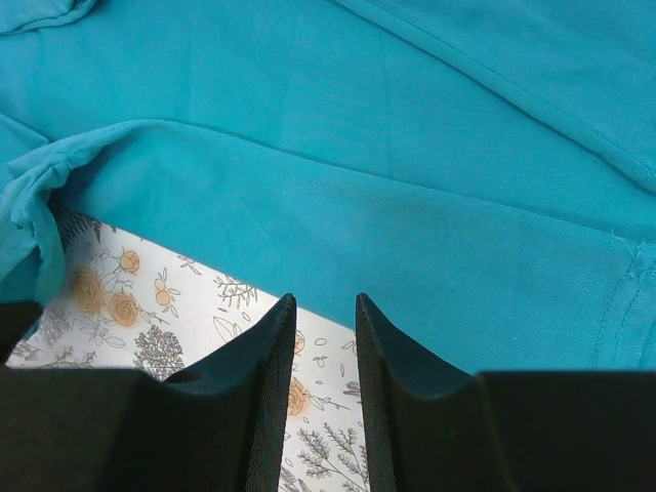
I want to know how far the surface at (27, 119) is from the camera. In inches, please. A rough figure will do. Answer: 12
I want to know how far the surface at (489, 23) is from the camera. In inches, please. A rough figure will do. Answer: 8
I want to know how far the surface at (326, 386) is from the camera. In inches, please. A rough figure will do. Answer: 10
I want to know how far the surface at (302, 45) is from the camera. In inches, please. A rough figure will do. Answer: 9
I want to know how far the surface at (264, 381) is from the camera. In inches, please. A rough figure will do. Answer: 3
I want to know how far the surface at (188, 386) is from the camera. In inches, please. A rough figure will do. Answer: 3
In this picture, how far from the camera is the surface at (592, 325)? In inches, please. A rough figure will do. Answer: 8
